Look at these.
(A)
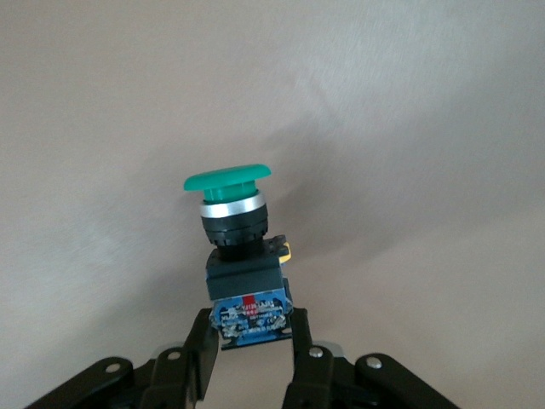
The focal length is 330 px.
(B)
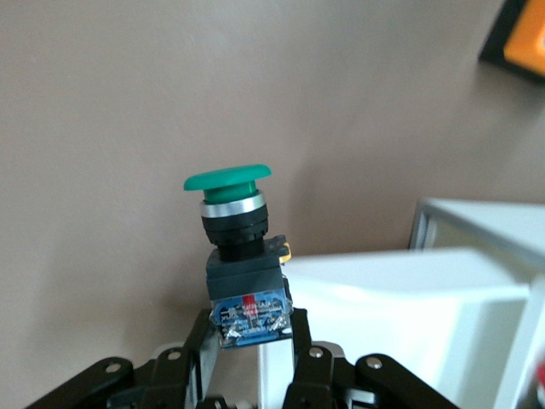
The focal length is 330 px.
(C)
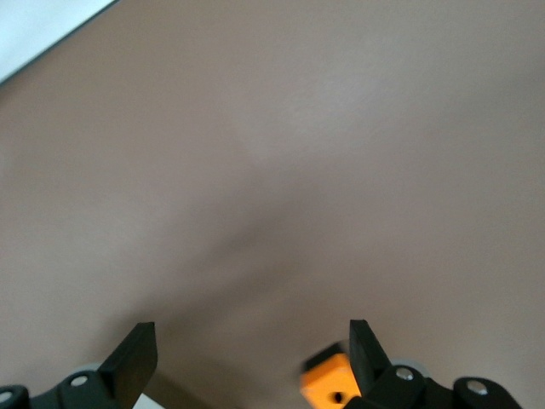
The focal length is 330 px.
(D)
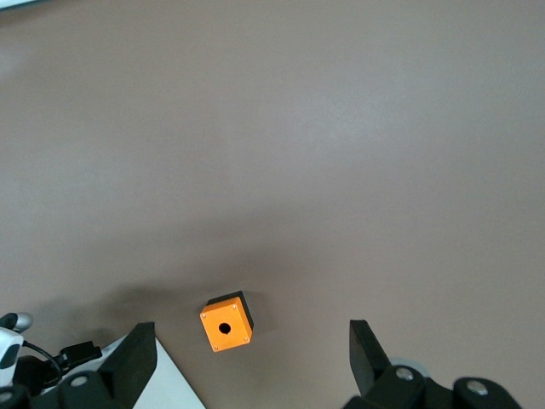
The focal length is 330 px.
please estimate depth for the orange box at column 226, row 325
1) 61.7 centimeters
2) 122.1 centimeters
1
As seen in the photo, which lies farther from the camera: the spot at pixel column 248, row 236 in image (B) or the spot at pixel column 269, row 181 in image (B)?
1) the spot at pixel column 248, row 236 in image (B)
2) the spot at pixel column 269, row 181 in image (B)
2
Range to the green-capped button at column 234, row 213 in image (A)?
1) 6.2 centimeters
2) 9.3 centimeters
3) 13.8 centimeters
3
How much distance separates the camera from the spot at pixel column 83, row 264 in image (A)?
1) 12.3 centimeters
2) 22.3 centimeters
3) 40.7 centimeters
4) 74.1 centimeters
2
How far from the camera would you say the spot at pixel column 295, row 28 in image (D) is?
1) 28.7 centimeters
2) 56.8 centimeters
2
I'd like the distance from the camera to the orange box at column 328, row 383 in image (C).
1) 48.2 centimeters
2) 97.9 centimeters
1
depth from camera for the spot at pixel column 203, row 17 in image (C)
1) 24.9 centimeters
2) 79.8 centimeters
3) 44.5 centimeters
3
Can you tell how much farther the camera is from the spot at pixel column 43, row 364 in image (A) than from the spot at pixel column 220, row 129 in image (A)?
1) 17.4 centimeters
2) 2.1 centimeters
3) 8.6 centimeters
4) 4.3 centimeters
4
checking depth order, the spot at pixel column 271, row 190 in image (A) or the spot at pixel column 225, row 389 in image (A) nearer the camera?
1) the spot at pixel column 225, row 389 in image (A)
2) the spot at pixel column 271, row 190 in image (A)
2
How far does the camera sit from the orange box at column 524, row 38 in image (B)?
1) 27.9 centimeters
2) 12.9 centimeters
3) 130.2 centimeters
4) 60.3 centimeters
1
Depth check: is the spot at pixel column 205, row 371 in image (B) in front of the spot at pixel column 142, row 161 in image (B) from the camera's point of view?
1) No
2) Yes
2
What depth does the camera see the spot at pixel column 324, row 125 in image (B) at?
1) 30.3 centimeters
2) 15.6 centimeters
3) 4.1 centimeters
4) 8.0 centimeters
1
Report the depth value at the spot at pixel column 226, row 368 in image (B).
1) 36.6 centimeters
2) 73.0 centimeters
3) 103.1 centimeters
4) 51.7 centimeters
1
